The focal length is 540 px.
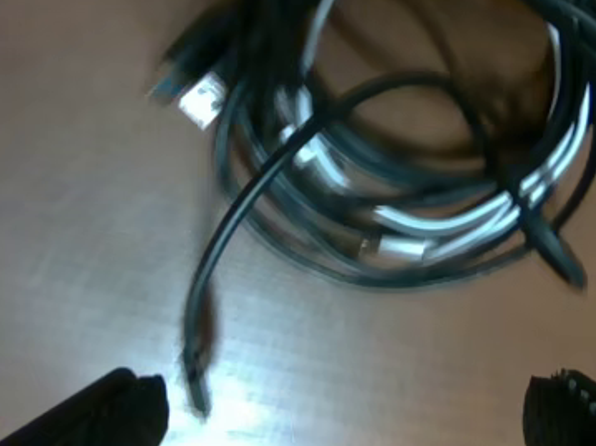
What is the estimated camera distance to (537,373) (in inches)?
8.83

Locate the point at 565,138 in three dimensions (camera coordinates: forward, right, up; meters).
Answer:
(0.181, 0.094, 0.030)

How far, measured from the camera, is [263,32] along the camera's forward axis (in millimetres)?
159

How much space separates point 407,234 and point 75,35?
12.7cm

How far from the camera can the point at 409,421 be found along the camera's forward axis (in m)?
0.225

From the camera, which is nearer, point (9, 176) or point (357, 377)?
point (9, 176)

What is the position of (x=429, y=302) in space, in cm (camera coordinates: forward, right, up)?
(21.1, 5.2, -3.2)

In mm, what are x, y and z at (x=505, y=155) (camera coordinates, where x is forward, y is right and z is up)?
(196, 78, 26)

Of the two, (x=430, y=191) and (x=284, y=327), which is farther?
(x=284, y=327)

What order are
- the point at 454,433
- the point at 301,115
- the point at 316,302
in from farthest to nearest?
the point at 454,433 → the point at 316,302 → the point at 301,115

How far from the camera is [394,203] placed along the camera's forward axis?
182 mm

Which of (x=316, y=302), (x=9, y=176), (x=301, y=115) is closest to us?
(x=301, y=115)

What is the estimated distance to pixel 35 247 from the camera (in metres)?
0.192

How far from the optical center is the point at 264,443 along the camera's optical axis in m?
0.221

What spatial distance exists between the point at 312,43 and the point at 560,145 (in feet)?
0.310

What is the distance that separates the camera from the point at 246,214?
0.173m

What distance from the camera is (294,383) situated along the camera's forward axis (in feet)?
0.705

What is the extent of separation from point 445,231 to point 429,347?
0.055 m

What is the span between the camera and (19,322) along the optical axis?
19.9 centimetres

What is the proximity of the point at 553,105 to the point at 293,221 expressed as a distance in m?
0.102

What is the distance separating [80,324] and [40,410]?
0.038 meters

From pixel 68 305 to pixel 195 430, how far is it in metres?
0.068

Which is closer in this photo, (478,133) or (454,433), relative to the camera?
(478,133)
